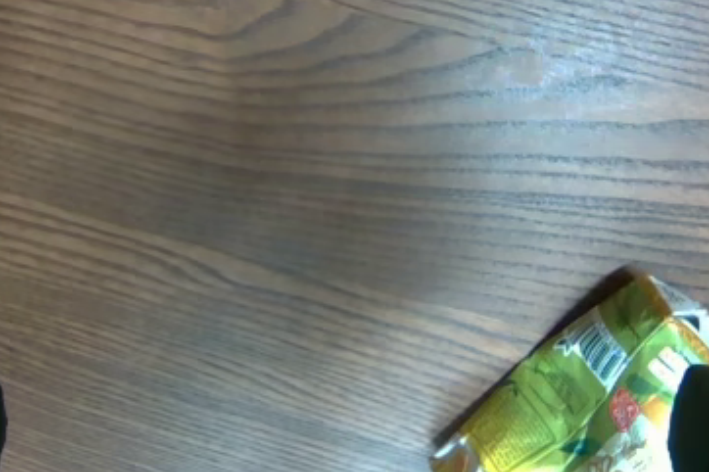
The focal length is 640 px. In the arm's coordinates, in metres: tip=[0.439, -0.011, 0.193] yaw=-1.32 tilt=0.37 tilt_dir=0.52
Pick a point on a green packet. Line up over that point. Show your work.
Green packet: pixel (551, 461)
Spot straight below the gripper: (367, 205)
Error right in the image ≈ 0.078 m
Error up in the image ≈ -0.097 m
Image right, in the arm's axes = (cos(yaw), sin(yaw)) = (cos(-1.32), sin(-1.32)) = (0.248, -0.969)
Image up, in the arm's axes = (-sin(yaw), cos(yaw)) = (0.969, 0.248)
Move = error right × image right + error up × image up = 0.078 × (0.248, -0.969) + (-0.097) × (0.969, 0.248) = (-0.075, -0.100) m
Target = tip + move = (0.439, -0.011) + (-0.075, -0.100) = (0.364, -0.111) m
Distance to move = √((-0.075)² + (-0.100)²) = 0.125 m
Lined up already (within 0.02 m)? 0.125 ≥ 0.02, so no
